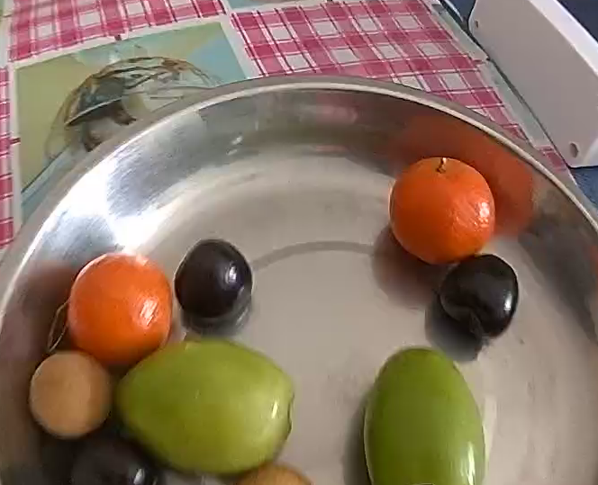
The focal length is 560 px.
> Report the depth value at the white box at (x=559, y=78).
Around 255mm.
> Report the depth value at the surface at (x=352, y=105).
Around 225mm.
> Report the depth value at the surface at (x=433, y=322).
Around 205mm.
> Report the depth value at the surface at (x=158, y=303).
Around 167mm.
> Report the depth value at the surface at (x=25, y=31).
Around 286mm.
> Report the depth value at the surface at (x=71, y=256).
Around 182mm.
